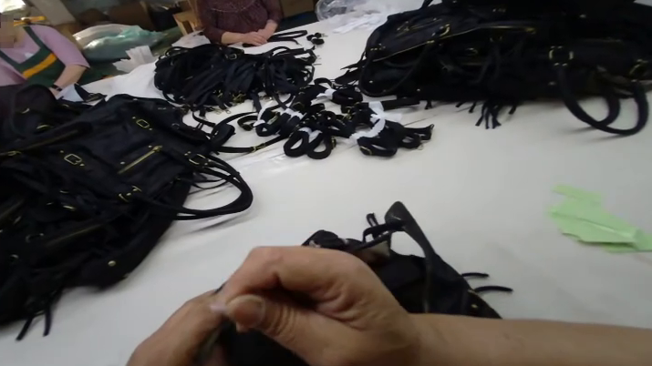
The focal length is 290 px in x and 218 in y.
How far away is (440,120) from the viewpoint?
2.273 feet

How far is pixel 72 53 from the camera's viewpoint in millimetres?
1030

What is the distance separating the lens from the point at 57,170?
39.4cm

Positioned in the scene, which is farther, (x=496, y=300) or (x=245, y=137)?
(x=245, y=137)

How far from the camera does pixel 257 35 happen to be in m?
1.302

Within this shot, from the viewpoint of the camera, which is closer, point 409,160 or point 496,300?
point 496,300

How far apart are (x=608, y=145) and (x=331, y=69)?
0.715 m

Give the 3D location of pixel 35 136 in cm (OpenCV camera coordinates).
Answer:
(-46.9, -9.2, 36.3)

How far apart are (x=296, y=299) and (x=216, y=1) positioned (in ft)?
5.675

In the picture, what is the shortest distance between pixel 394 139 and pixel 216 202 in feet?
1.283

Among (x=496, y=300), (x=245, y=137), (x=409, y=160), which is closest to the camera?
(x=496, y=300)

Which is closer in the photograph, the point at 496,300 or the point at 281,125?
the point at 496,300

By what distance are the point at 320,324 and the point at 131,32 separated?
5.942 m

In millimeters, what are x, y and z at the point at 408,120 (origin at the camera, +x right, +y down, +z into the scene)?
(186, -199, 701)

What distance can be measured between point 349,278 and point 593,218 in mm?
481

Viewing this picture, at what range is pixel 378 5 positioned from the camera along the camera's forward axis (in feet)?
4.142

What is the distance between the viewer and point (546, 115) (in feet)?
2.196

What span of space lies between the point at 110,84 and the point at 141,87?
41.0 centimetres

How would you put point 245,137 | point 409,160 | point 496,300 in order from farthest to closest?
point 245,137
point 409,160
point 496,300

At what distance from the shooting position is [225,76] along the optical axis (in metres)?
0.845

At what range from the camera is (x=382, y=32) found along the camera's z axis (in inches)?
29.50

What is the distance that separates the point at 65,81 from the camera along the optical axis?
1028 millimetres

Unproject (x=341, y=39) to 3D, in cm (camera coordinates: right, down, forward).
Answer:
(8.2, -84.0, 117.9)
